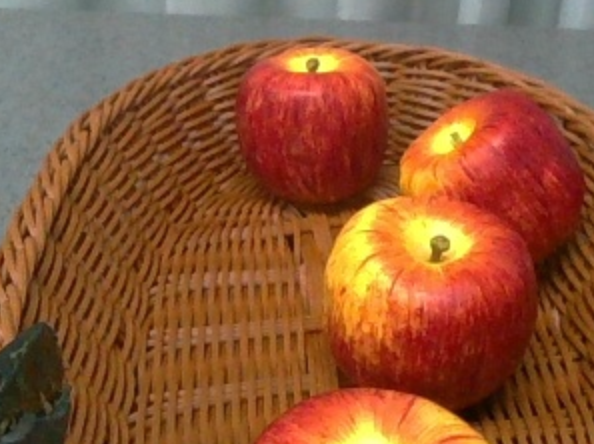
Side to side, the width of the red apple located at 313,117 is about 0.07 meters.
